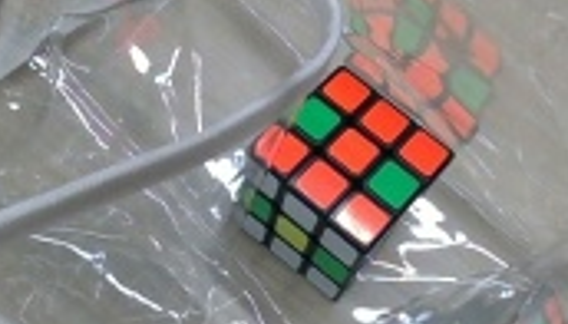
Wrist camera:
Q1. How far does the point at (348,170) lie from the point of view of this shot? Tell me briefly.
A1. About 26.1 cm.

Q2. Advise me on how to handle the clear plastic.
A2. Grip it gently so the thin sheet doesn't tear.

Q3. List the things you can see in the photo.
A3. Puzzle cube, grey cable, clear plastic

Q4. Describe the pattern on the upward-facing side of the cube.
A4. Orange-red squares with two green ones

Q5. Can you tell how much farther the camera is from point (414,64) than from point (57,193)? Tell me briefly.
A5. Something like 7.9 cm.

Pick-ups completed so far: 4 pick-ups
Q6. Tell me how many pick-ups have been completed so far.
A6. 4 pick-ups

